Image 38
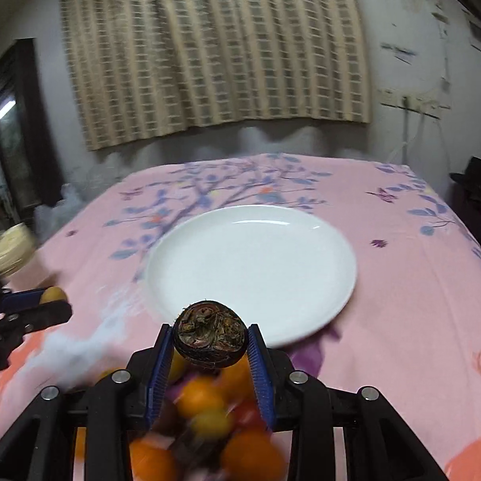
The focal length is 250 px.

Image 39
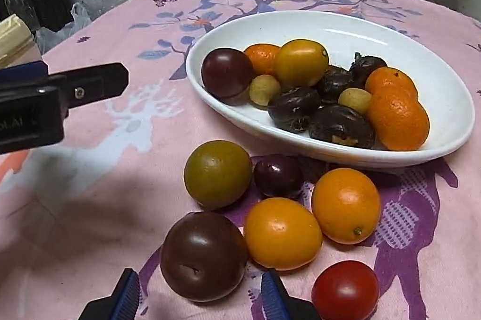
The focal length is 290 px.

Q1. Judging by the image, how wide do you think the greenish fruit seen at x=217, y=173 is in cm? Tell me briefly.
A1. Roughly 4.0 cm.

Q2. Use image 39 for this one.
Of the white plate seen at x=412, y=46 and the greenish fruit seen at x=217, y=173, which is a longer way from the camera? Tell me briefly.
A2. Farther: the white plate

